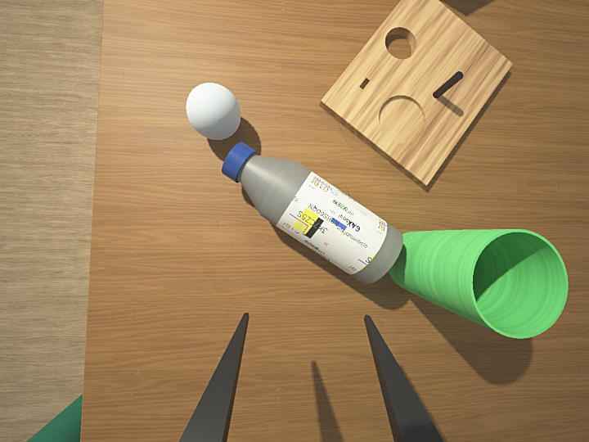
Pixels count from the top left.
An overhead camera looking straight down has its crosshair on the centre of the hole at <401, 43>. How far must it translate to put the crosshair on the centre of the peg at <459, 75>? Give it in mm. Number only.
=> 61
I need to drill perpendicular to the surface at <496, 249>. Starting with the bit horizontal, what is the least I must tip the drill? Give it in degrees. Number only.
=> 0
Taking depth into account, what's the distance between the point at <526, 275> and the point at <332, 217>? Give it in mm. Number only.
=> 131
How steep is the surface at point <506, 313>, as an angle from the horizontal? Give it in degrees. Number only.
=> 90
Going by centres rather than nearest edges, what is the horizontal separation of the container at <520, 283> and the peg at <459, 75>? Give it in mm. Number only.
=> 163
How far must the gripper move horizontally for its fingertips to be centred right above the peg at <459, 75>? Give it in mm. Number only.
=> 229
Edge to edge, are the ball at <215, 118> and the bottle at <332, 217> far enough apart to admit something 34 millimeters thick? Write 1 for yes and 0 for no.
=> 0
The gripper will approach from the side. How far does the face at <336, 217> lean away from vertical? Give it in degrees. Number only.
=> 86
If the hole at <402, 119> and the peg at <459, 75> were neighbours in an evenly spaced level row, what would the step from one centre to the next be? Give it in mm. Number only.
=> 44
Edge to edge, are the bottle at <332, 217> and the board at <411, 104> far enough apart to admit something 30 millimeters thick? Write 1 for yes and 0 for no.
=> 1
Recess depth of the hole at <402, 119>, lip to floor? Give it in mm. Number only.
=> 3
